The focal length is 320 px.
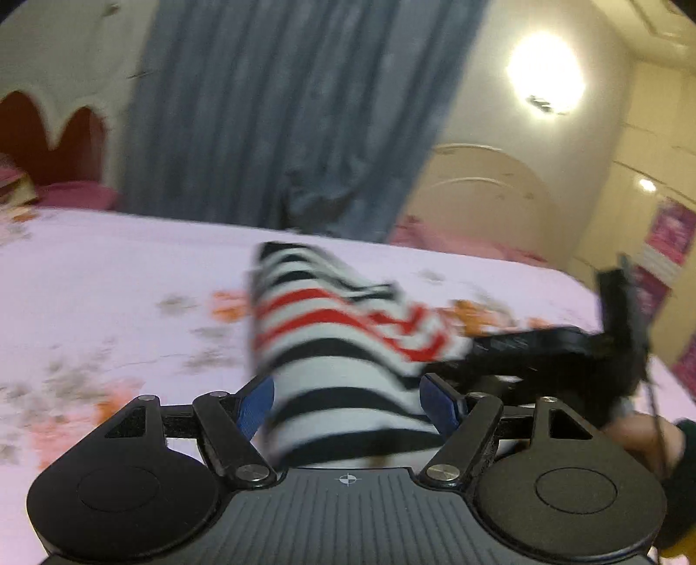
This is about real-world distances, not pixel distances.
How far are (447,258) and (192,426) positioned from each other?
65.6 cm

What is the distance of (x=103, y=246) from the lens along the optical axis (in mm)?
371

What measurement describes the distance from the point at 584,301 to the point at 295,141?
128.9 centimetres

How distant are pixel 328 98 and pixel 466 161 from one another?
876mm

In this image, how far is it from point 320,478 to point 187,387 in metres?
0.229

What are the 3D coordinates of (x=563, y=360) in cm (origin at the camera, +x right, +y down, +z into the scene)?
(14.3, 4.0, 18.2)

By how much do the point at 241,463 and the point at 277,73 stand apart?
153.4cm

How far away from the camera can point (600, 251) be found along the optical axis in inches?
84.75

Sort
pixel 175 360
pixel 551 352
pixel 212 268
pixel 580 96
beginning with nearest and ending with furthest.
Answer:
pixel 551 352, pixel 175 360, pixel 212 268, pixel 580 96

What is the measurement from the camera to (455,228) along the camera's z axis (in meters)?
1.879

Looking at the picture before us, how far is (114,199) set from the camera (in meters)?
1.202

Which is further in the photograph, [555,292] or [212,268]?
[555,292]

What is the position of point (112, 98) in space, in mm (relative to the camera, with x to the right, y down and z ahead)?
(-1109, -949, 996)

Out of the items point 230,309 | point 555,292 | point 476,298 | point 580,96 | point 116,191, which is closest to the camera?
point 230,309

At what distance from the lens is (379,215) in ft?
5.022

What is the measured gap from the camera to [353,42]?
3.753ft

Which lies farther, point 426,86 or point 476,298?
point 426,86

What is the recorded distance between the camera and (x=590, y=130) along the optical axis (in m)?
1.755

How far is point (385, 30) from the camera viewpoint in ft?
3.628

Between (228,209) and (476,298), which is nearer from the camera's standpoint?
(476,298)

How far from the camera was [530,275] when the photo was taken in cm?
73.8

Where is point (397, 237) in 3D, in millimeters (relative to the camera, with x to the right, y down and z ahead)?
(248, -326, 1657)

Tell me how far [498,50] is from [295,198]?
1504 mm
